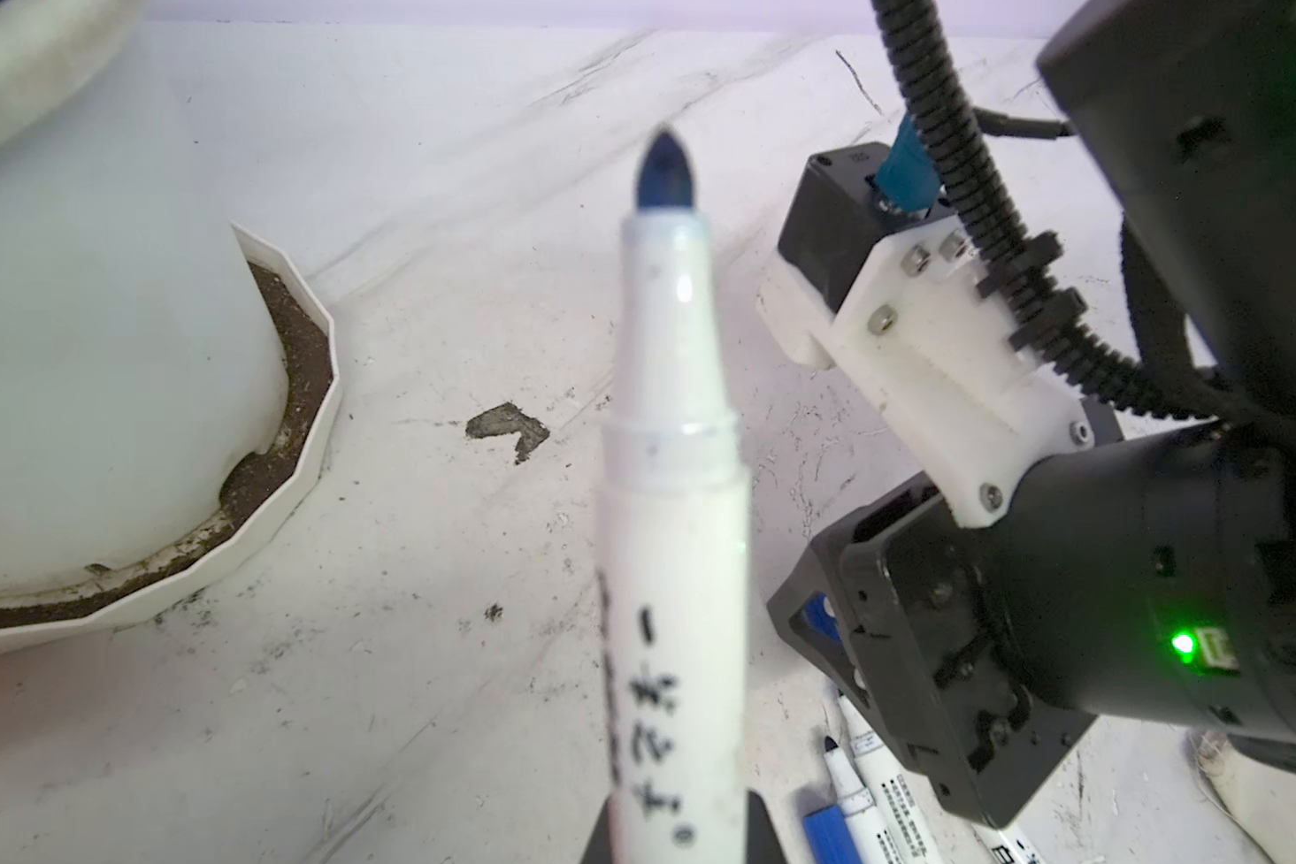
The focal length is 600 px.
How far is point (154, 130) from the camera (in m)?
0.13
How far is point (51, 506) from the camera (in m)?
0.15
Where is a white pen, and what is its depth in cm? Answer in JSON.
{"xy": [676, 478], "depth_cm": 5.2}
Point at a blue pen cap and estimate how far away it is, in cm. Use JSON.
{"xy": [829, 836], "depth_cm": 19.3}
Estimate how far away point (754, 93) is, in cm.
39.6
